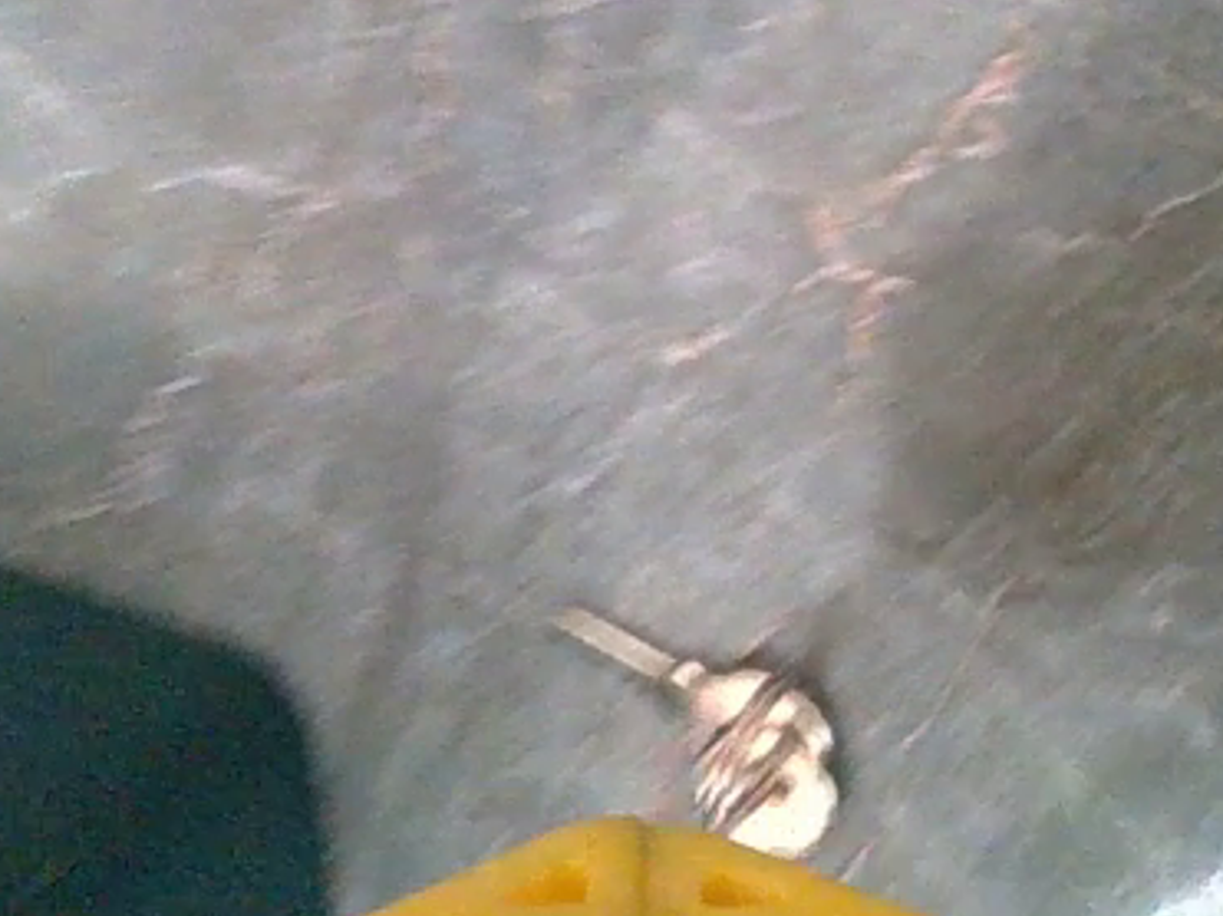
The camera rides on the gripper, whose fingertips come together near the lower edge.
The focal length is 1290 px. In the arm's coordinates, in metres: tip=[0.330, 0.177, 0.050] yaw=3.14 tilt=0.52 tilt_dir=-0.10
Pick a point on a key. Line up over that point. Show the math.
Key: at (749, 743)
Spot straight below the gripper: (824, 663)
Error right in the picture ≈ -0.007 m
Error up in the picture ≈ -0.012 m
Picture right, in the arm's axes = (cos(yaw), sin(yaw)) = (cos(3.14), sin(3.14)) = (-1.000, 0.002)
Picture up, in the arm's axes = (-sin(yaw), cos(yaw)) = (-0.002, -1.000)
Move = error right × picture right + error up × picture up = -0.007 × (-1.000, 0.002) + (-0.012) × (-0.002, -1.000) = (0.007, 0.012) m
Target = tip + move = (0.330, 0.177) + (0.007, 0.012) = (0.337, 0.189) m
Distance to move = √(0.007² + 0.012²) = 0.014 m
Lined up before the move (within 0.02 m)? 0.014 < 0.02, so yes
